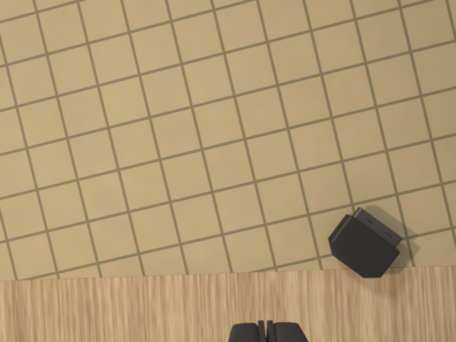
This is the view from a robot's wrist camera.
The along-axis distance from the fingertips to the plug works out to 10.3 cm.
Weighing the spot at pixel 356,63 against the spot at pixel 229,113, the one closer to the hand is the spot at pixel 229,113.
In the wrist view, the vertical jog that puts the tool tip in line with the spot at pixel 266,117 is 1.3 cm up.
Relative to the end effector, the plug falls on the right.
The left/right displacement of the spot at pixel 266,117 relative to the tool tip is 1.6 cm right.
